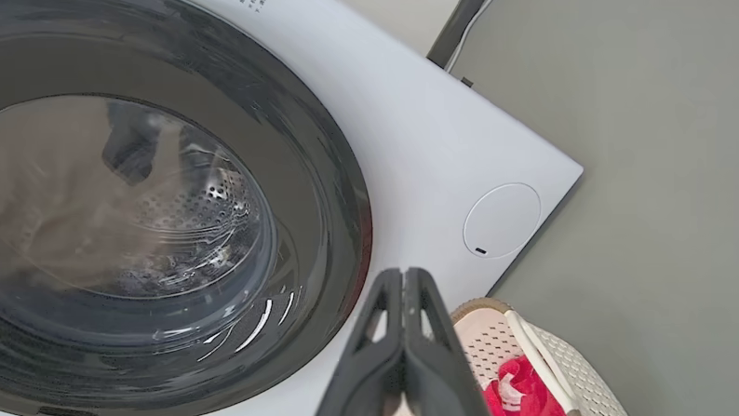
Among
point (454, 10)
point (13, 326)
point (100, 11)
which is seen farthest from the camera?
point (454, 10)

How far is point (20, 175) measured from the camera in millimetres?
401

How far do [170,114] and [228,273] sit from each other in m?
0.19

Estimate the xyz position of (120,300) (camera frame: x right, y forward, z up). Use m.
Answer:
(-0.267, 0.510, -0.100)

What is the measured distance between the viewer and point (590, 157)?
0.52 m

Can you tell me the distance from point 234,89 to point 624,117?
1.295 ft

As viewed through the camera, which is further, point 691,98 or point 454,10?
point 454,10

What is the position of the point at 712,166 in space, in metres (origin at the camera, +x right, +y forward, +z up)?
(0.296, 0.388, 0.037)

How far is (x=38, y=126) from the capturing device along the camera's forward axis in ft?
1.25

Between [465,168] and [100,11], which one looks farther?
[465,168]

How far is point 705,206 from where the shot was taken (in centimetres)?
38.1

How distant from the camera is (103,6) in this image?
0.33 metres

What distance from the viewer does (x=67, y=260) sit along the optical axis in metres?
0.47

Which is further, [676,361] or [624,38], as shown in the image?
[624,38]

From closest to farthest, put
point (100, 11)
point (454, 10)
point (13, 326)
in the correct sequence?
point (100, 11)
point (13, 326)
point (454, 10)

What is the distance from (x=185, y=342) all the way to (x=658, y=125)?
545 mm

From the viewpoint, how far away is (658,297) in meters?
0.39

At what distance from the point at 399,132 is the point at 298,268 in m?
0.17

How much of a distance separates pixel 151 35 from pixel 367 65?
0.528ft

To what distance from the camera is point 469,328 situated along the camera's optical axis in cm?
46.5

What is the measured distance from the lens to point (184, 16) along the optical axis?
0.34 m

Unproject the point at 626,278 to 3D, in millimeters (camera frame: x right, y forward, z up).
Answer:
(245, 427, -68)

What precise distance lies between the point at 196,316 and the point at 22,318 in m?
0.16
